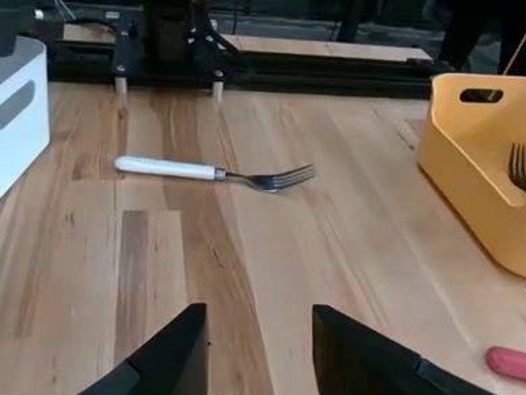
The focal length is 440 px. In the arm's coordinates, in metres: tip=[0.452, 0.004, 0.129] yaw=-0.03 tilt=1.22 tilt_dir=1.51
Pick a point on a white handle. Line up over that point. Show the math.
White handle: pixel (129, 163)
Where the gripper would land: below the picture
Gap right in the picture ≈ -0.082 m
Gap up in the picture ≈ 0.258 m
Picture right, in the arm's axes = (cos(yaw), sin(yaw)) = (cos(-0.03), sin(-0.03)) = (1.000, -0.030)
Picture up, in the arm's axes = (-sin(yaw), cos(yaw)) = (0.030, 1.000)
Move = gap right × picture right + gap up × picture up = -0.082 × (1.000, -0.030) + 0.258 × (0.030, 1.000) = (-0.074, 0.260) m
New position = tip + move = (0.452, 0.004) + (-0.074, 0.260) = (0.378, 0.264) m
Length of the move = √((-0.074)² + 0.260²) = 0.270 m
Lined up to begin with (within 0.02 m)? 0.270 ≥ 0.02, so no
